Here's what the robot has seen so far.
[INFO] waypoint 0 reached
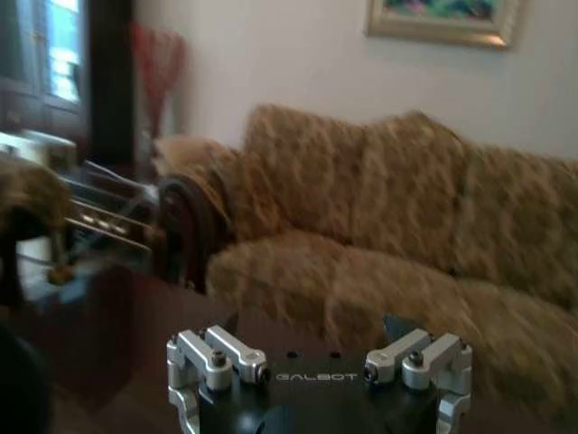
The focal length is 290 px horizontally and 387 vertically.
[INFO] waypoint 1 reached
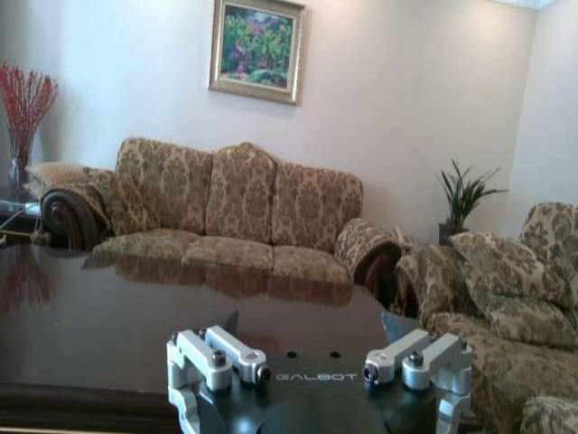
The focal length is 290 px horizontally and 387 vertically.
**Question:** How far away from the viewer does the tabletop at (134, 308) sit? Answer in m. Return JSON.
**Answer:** {"estimate_m": 1.02}

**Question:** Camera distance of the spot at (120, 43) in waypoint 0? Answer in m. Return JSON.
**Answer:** {"estimate_m": 2.24}

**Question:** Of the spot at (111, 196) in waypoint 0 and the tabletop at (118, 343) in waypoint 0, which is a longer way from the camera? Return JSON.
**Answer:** {"estimate": "spot at (111, 196) in waypoint 0"}

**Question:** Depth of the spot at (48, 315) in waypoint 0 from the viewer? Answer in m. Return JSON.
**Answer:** {"estimate_m": 0.69}

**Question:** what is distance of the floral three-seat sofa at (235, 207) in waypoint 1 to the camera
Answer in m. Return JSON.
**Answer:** {"estimate_m": 2.45}

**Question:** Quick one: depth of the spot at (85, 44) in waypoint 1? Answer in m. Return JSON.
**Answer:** {"estimate_m": 2.57}

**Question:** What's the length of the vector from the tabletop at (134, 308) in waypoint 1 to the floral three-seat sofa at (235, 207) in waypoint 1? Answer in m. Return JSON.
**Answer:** {"estimate_m": 1.47}

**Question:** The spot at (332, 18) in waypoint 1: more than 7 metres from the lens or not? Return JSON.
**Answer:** {"estimate": false}

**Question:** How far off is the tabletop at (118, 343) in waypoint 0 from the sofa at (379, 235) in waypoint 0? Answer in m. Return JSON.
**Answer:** {"estimate_m": 1.33}

